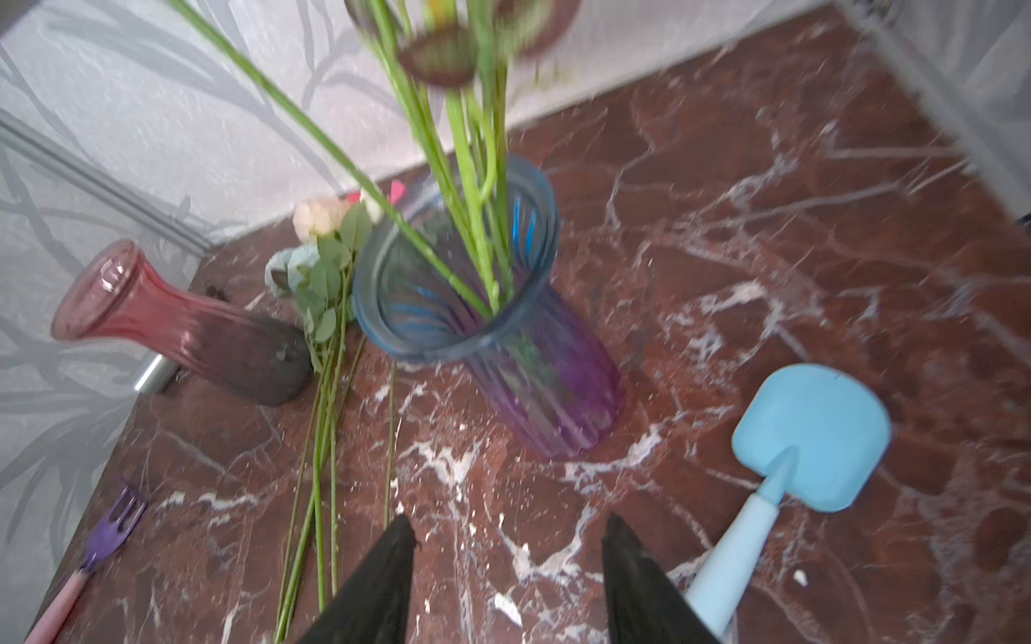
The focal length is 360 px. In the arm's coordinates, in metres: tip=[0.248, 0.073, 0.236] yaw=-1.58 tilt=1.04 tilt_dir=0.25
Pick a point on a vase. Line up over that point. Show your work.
Vase: pixel (238, 347)
Spot straight below the gripper: (618, 541)
Offset right in the image ≈ -0.376 m
Offset up in the image ≈ 0.183 m
Image right, in the arm's axes = (cos(yaw), sin(yaw)) = (cos(-1.58), sin(-1.58)) = (-0.009, -1.000)
Image up, in the arm's axes = (-sin(yaw), cos(yaw)) = (1.000, -0.009)
Move = offset right · image right + offset up · image up = -0.376 · (-0.009, -1.000) + 0.183 · (1.000, -0.009) = (0.186, 0.374) m
New position = tip + move = (0.248, 0.073) + (0.186, 0.374) = (0.434, 0.447) m
Length of the move = √(0.186² + 0.374²) = 0.418 m
Lined up before moving (within 0.02 m)? 0.418 ≥ 0.02, so no
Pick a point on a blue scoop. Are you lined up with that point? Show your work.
Blue scoop: pixel (814, 427)
Spot straight below the gripper: (618, 541)
Offset right in the image ≈ 0.142 m
Offset up in the image ≈ 0.062 m
Image right, in the arm's axes = (cos(yaw), sin(yaw)) = (cos(-1.58), sin(-1.58)) = (-0.009, -1.000)
Image up, in the arm's axes = (-sin(yaw), cos(yaw)) = (1.000, -0.009)
Move = offset right · image right + offset up · image up = 0.142 · (-0.009, -1.000) + 0.062 · (1.000, -0.009) = (0.061, -0.143) m
New position = tip + move = (0.248, 0.073) + (0.061, -0.143) = (0.309, -0.070) m
Length of the move = √(0.061² + (-0.143)²) = 0.155 m
Lined up (within 0.02 m)? 0.155 ≥ 0.02, so no
